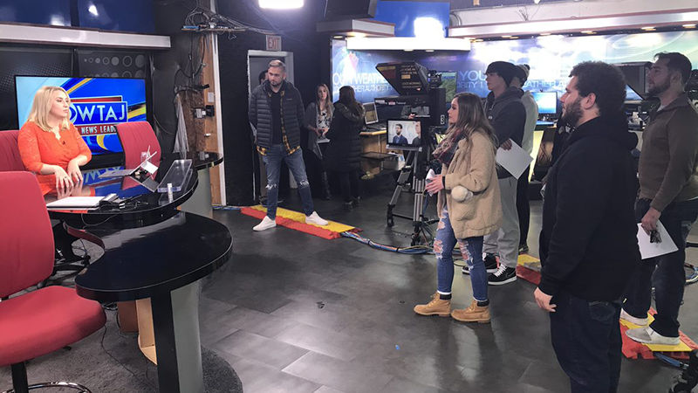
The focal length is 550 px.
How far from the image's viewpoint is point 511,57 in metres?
9.78

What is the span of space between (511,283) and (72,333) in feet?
10.2

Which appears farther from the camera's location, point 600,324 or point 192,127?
point 192,127

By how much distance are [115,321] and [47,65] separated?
3.51 metres

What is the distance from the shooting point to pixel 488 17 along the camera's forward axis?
9945 millimetres

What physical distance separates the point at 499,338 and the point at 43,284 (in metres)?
3.18

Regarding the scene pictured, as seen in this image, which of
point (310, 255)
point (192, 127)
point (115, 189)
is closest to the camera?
point (115, 189)

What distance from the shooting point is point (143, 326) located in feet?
9.35

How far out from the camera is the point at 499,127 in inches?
156

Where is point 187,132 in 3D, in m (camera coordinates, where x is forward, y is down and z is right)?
(6.84, -0.80, -2.02)

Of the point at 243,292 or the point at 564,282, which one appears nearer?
the point at 564,282

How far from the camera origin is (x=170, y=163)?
164 inches

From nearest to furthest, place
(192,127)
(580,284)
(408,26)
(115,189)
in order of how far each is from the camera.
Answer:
1. (580,284)
2. (115,189)
3. (192,127)
4. (408,26)

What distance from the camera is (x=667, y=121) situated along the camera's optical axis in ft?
9.37

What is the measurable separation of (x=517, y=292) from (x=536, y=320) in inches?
19.2

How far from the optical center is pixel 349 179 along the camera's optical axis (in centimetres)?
680

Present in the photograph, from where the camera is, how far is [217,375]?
9.36 ft

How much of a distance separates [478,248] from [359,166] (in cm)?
348

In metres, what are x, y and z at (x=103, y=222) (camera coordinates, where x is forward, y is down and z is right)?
(2.59, 0.12, -1.16)

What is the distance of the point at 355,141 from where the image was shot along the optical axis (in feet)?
21.6

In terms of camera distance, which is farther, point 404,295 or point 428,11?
point 428,11

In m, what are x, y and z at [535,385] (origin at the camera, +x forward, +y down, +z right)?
(2.76, 0.95, 0.94)

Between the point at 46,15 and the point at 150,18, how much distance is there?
1.32 metres
